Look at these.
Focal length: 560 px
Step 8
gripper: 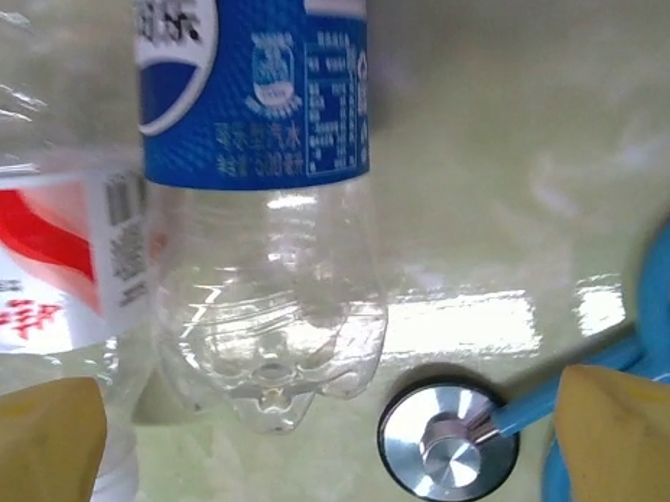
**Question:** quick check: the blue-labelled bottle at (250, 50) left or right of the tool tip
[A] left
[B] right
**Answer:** A

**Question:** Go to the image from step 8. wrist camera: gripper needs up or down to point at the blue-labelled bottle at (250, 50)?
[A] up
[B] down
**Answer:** A

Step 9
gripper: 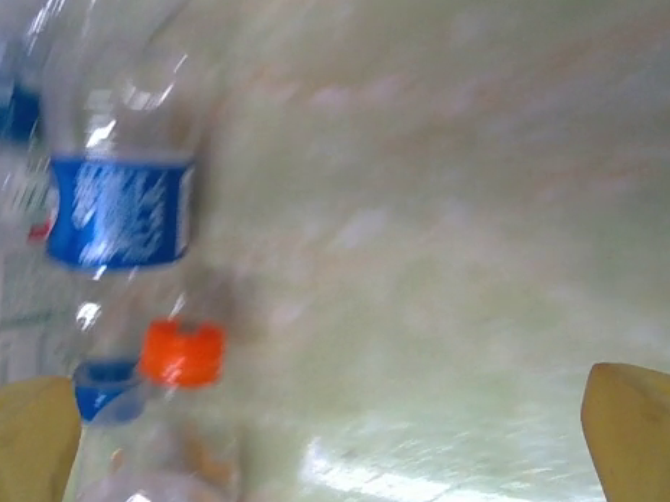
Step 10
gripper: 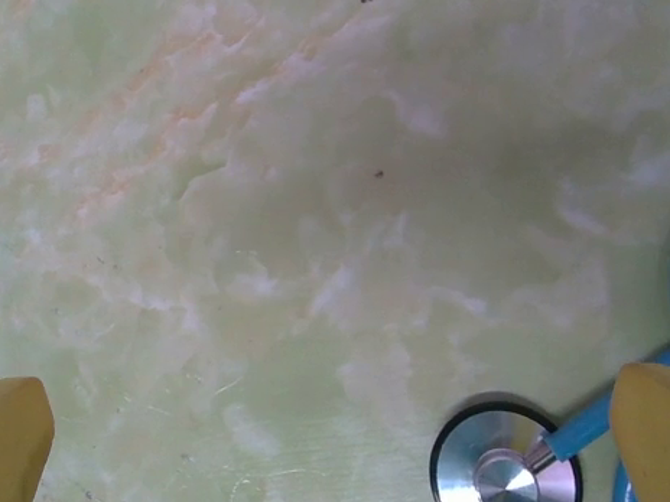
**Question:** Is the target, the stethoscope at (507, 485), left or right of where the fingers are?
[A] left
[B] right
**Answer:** B

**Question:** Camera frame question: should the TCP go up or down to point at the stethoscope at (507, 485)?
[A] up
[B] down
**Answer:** B

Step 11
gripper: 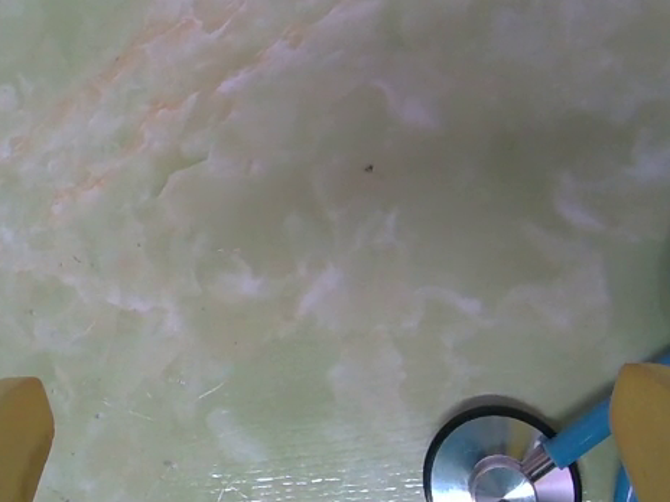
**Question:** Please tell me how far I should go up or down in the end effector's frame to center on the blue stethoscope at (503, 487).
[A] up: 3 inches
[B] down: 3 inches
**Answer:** B

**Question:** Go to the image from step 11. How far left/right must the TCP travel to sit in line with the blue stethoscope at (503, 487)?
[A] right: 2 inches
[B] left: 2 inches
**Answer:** A

